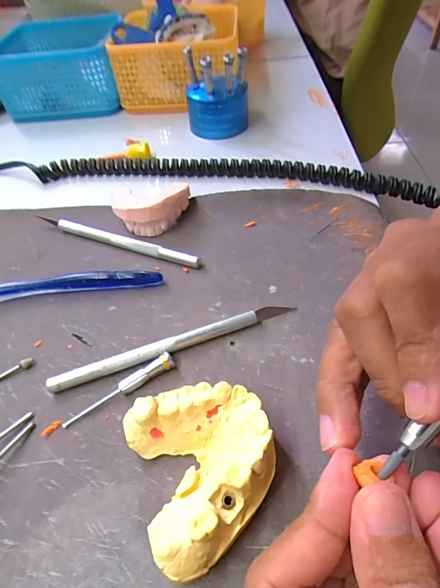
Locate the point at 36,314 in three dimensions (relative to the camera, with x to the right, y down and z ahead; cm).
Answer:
(-11.5, 1.3, 22.4)

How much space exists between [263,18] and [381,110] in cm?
63.0

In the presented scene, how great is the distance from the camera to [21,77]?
371 millimetres

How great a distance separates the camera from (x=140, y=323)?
0.698 feet

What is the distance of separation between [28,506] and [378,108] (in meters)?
1.167

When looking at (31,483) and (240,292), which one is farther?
(240,292)

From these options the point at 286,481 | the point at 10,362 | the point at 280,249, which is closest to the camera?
the point at 286,481

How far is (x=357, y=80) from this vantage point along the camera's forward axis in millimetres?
890

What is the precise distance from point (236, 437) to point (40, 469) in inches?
3.65

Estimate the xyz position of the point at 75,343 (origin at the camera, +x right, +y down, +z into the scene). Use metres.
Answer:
(-0.083, 0.029, 0.206)

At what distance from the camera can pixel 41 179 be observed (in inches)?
12.43

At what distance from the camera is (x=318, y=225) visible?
25.8 centimetres

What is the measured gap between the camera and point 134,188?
0.316m

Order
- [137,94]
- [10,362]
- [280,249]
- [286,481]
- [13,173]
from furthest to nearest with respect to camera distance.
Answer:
1. [137,94]
2. [13,173]
3. [280,249]
4. [10,362]
5. [286,481]

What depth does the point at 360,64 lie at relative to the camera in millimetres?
857

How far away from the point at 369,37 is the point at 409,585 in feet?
3.392

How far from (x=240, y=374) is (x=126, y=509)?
0.079 m

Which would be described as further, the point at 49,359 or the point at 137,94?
the point at 137,94

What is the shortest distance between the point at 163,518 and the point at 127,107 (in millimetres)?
396

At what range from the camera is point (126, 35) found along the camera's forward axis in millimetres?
365

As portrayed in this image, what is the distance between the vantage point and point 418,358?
108mm

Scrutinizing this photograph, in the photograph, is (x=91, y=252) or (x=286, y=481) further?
(x=91, y=252)

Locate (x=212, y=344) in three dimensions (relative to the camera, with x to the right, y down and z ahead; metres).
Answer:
(-0.004, 0.028, 0.200)
